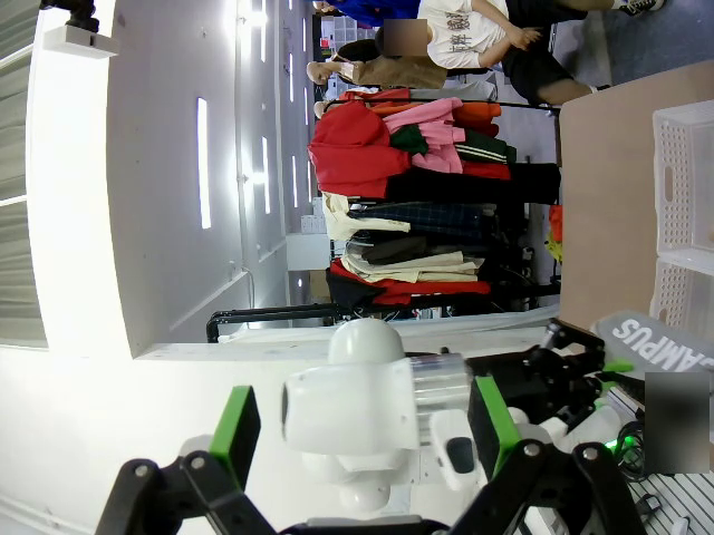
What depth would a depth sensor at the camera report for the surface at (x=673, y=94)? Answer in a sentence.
The distance from the camera to the surface at (x=673, y=94) is 0.45m.

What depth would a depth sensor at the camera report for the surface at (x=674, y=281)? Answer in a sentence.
The distance from the camera to the surface at (x=674, y=281) is 0.48m.

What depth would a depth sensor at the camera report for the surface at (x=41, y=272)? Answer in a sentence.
The distance from the camera to the surface at (x=41, y=272) is 1.75m.

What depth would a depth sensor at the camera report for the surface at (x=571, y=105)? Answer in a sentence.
The distance from the camera to the surface at (x=571, y=105) is 0.78m.

